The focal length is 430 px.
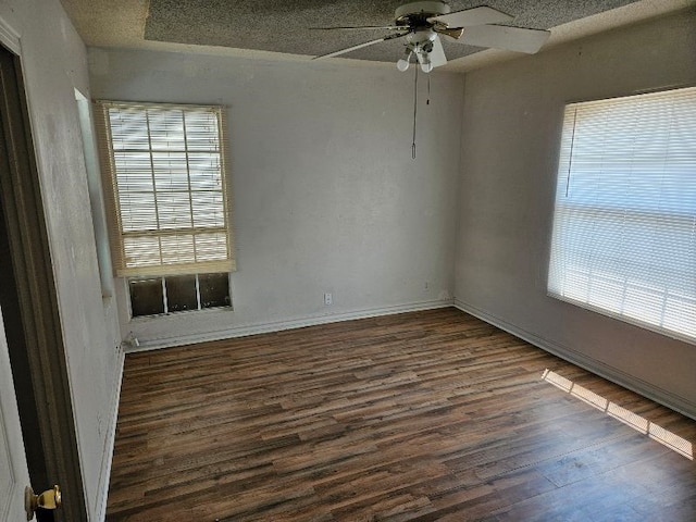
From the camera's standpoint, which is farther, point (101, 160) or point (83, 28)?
point (101, 160)

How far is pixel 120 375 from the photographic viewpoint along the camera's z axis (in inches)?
135

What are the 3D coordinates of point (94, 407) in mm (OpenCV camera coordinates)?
(-1292, 744, 2197)

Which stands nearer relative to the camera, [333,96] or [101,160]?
[101,160]

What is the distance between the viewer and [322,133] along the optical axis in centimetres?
423

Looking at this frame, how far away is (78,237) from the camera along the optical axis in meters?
2.22

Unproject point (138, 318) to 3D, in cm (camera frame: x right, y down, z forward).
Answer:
(-194, 53, 401)

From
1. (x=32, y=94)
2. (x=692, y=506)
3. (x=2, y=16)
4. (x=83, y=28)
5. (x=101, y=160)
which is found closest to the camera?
(x=2, y=16)

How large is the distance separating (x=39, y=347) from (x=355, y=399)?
2077 mm

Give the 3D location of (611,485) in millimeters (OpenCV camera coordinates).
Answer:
(1383, 1177, 2264)

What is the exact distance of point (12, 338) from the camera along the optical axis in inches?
60.1

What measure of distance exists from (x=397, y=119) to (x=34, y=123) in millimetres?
3549

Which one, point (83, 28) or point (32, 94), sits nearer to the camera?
point (32, 94)

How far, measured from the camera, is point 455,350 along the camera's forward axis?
3982 millimetres

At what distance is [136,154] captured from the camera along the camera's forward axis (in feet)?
11.9

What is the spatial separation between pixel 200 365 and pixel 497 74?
3.91m

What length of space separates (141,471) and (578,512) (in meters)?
2.27

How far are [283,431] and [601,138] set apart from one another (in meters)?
3.13

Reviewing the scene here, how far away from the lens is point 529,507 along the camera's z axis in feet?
6.97

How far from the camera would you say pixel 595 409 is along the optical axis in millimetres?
2994

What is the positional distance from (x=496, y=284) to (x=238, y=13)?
11.2ft

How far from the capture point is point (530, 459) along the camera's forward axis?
2.47 m

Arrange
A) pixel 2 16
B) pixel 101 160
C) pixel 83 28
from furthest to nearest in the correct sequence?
pixel 101 160
pixel 83 28
pixel 2 16
